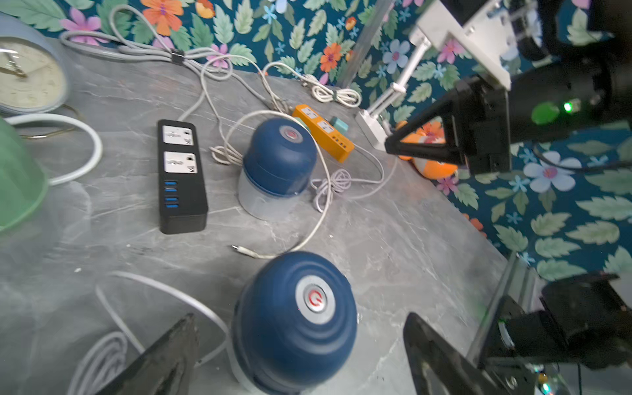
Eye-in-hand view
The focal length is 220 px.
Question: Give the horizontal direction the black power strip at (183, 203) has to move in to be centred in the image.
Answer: Right.

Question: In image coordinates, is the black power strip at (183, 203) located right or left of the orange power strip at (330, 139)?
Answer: Left.

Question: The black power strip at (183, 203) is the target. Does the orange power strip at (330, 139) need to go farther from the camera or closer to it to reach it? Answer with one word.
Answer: Closer.

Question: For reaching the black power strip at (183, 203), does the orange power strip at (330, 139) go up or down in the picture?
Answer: Down.

